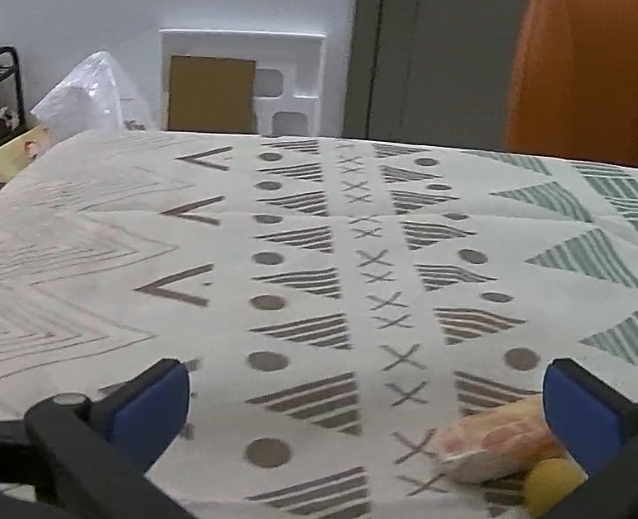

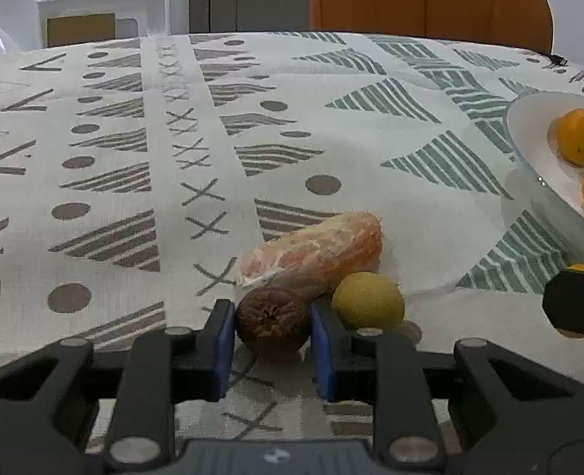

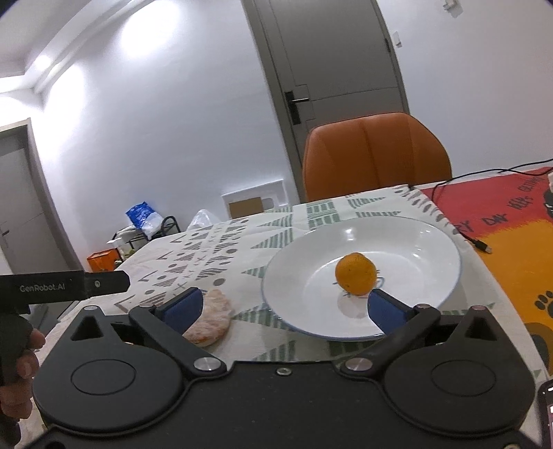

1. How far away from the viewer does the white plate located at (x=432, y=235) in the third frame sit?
About 25.3 cm.
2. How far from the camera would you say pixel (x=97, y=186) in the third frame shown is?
About 189.5 cm.
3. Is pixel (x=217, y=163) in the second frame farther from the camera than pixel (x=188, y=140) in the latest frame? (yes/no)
No.
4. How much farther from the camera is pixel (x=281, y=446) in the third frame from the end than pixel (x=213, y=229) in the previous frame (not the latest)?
3.7 cm.
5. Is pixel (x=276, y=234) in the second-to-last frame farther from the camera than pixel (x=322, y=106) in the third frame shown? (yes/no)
No.
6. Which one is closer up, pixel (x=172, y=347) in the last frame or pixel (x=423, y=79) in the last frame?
Pixel (x=172, y=347) in the last frame.
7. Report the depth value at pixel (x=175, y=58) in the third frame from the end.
About 157.1 cm.
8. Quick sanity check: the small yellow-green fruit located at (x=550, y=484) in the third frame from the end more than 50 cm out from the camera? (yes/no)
No.
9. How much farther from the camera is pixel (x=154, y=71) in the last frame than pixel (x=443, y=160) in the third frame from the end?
99.6 cm.
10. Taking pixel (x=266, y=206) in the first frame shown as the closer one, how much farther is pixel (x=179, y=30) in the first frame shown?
About 116.6 cm.
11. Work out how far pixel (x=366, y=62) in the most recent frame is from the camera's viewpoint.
About 135.7 cm.
